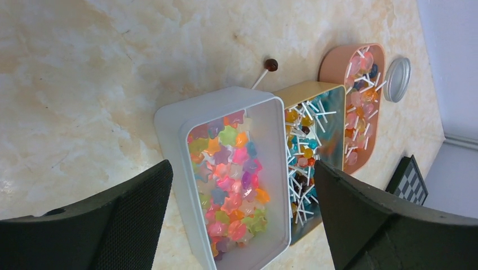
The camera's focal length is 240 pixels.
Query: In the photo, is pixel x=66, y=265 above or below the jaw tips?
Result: below
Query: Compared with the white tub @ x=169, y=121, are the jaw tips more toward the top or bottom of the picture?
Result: bottom
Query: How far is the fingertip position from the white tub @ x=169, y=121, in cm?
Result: 8cm
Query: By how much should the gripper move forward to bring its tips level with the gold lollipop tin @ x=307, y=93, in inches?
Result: 5in
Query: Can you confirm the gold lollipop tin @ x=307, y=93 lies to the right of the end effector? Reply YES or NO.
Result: YES
